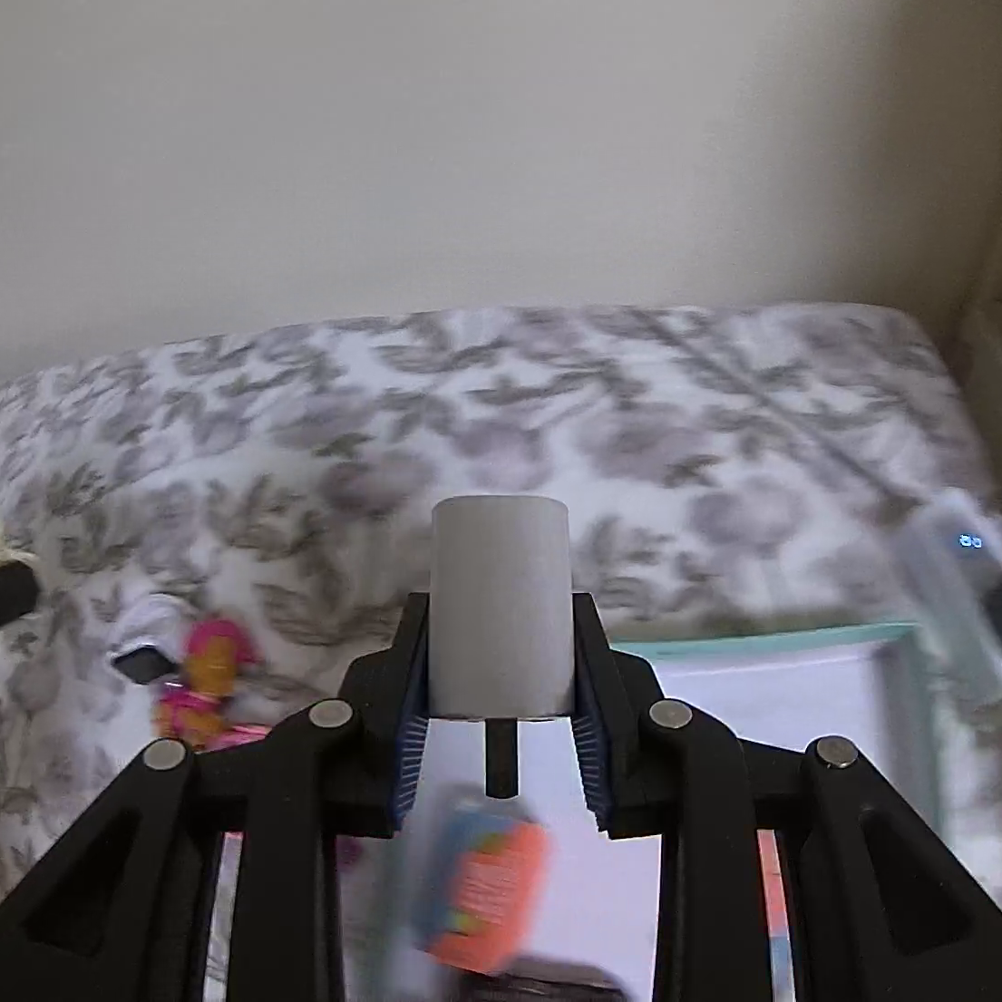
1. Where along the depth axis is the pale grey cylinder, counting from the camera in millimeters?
99 mm.
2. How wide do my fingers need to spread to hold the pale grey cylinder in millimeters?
26 mm.
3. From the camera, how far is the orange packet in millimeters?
166 mm.
